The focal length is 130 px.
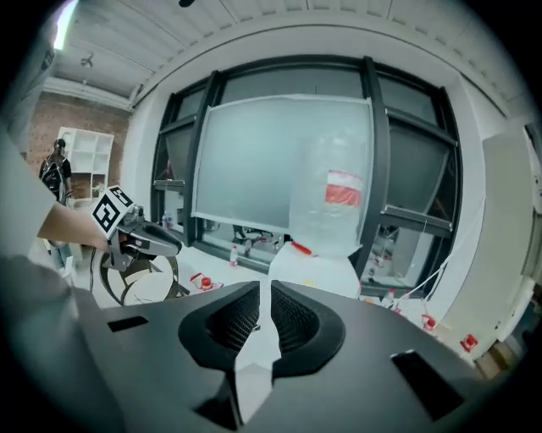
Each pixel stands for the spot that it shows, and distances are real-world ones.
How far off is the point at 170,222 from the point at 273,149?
5.560ft

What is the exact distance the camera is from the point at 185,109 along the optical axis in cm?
133.4

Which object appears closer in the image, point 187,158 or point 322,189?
point 322,189

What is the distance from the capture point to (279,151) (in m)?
0.964

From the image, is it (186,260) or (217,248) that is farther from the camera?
(217,248)

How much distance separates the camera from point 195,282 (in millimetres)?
685

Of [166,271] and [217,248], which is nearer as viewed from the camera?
[166,271]

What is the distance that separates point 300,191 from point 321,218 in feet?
0.395

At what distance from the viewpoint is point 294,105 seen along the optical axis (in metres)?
0.868

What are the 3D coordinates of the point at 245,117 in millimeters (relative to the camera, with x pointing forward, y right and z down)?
(1004, -236, -913)

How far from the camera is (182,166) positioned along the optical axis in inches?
53.03

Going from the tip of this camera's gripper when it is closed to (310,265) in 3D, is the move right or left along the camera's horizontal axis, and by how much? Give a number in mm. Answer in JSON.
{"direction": "right", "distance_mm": 139}

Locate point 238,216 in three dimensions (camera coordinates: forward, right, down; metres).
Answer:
(1.156, -0.297, 0.006)

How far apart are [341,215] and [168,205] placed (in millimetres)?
2066

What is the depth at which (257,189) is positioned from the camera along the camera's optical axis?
3.486 feet

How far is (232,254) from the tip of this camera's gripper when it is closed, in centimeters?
104.6

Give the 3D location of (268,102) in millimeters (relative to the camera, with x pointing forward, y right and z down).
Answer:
(921, -16, -1015)

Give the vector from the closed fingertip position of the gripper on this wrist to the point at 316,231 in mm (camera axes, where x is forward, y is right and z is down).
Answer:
(284, 151, -5)

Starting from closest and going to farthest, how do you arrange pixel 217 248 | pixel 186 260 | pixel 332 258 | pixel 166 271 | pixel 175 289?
1. pixel 332 258
2. pixel 175 289
3. pixel 166 271
4. pixel 186 260
5. pixel 217 248

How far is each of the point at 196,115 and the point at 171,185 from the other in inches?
34.07

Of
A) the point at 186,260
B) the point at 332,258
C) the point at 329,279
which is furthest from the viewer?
the point at 186,260

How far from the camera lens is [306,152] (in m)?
0.396

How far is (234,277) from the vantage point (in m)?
0.971

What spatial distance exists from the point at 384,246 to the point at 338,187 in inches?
37.36

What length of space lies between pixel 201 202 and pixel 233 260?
71.8cm

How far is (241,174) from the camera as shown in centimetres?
108.6

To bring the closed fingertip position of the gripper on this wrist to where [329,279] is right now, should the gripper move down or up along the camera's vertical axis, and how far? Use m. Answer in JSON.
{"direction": "down", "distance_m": 0.144}
